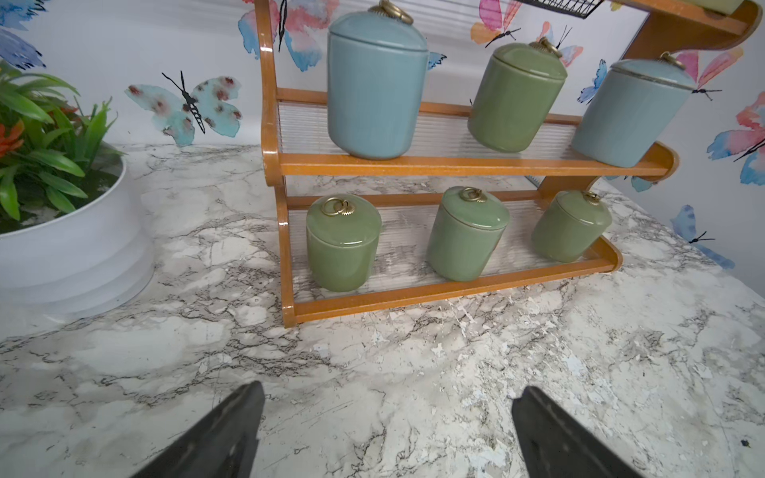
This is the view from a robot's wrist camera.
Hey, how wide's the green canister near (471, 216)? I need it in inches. 2.9 in
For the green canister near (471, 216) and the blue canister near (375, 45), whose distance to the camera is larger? the green canister
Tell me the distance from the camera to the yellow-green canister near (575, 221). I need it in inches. 13.9 in
